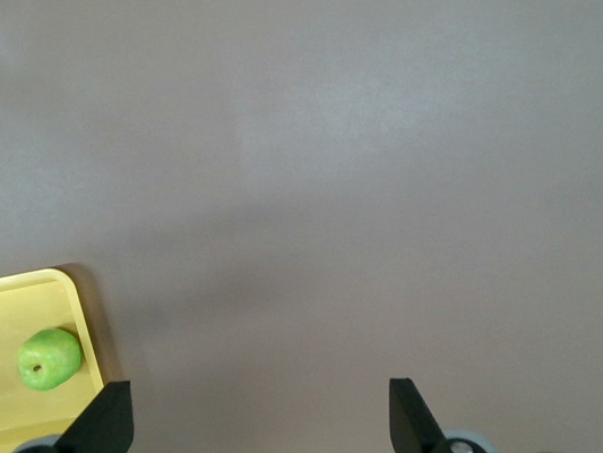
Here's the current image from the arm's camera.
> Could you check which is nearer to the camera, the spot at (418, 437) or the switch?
Switch not found
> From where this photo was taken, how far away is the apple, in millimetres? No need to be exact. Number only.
576
